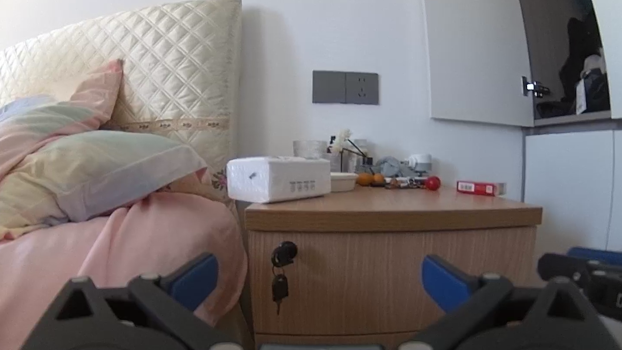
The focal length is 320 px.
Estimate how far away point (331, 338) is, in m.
0.383
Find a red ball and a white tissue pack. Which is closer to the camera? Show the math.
Red ball: pixel (433, 183), depth ≈ 60.7 cm
White tissue pack: pixel (278, 178), depth ≈ 41.0 cm
Depths: 41.0 < 60.7
Answer: white tissue pack
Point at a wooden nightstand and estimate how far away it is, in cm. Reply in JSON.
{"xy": [391, 214], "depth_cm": 36.7}
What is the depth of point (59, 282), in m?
0.171
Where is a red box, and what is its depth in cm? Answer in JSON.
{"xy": [480, 187], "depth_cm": 52.4}
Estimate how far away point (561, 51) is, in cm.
79.1
